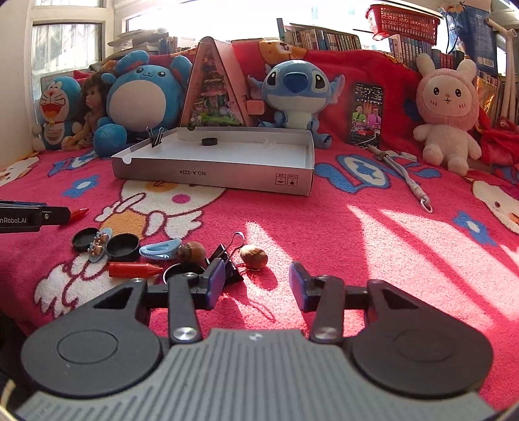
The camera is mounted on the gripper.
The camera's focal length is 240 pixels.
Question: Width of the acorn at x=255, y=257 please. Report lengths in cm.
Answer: about 1.8 centimeters

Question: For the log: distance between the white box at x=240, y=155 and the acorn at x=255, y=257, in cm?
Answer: about 27.2 centimeters

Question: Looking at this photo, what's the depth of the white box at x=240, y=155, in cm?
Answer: about 41.8 centimeters

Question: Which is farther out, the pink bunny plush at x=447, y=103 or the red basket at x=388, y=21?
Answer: the red basket

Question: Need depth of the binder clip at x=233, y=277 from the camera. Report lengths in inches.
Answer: about 6.7 inches

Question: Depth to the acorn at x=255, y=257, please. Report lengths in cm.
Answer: about 18.0 centimeters

